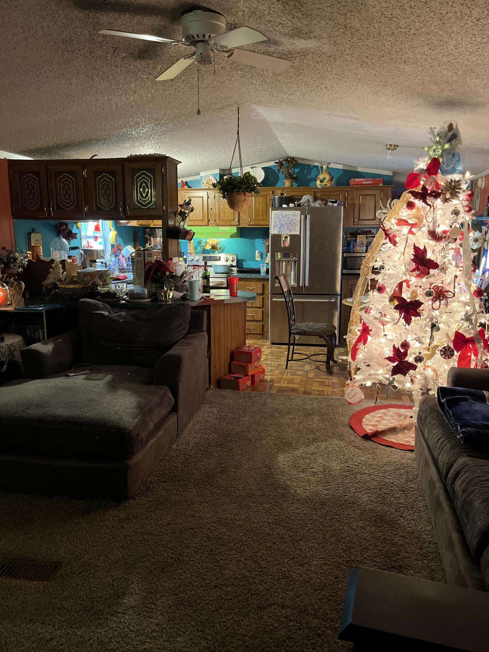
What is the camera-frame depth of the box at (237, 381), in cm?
464.3
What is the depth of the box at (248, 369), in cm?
477.7
